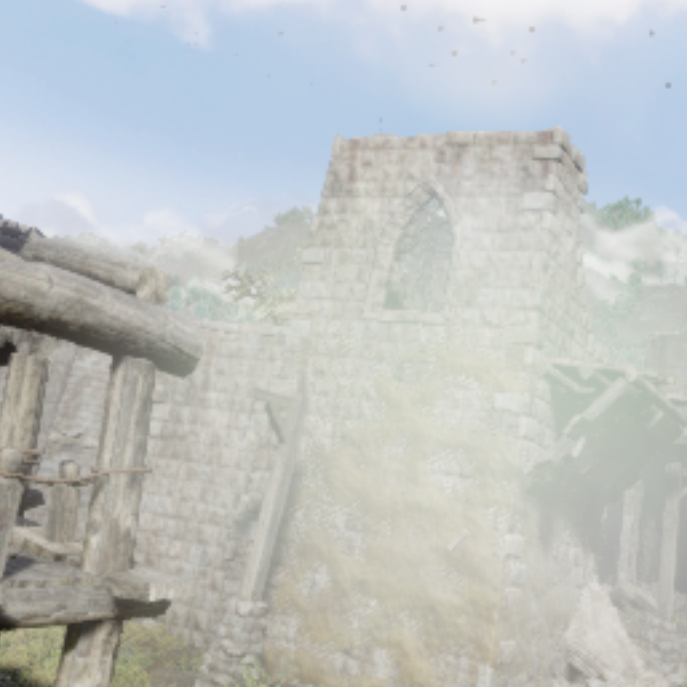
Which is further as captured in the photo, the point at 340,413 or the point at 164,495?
the point at 164,495

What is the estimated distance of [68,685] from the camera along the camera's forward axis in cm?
819

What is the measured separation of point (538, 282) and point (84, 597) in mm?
11493

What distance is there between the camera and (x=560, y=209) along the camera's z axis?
1806 cm

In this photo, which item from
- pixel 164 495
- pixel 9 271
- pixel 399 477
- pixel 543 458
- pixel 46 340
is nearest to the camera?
pixel 9 271

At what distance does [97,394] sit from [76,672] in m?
21.7

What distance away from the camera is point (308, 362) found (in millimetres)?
19854

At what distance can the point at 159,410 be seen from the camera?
2333 cm

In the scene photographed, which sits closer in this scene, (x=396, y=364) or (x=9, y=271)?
(x=9, y=271)

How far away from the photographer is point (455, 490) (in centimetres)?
1726

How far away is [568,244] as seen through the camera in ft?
61.0

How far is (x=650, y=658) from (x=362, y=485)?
843 centimetres

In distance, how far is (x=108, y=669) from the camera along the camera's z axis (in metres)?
8.32

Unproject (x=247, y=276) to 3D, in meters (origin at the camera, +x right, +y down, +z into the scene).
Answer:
(-3.23, -2.55, 31.54)

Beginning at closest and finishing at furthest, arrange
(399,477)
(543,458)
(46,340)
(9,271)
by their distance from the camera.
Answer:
1. (9,271)
2. (46,340)
3. (543,458)
4. (399,477)

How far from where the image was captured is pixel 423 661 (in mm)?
16850

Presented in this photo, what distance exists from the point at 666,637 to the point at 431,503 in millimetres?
7908

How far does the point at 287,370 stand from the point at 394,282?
16.1 ft

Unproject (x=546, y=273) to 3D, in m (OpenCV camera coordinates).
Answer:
(4.26, -1.44, 17.56)

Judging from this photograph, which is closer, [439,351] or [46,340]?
[46,340]

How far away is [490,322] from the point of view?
1771 cm

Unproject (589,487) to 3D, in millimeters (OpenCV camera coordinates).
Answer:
(5359, 2997, 18906)

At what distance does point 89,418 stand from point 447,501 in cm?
1516
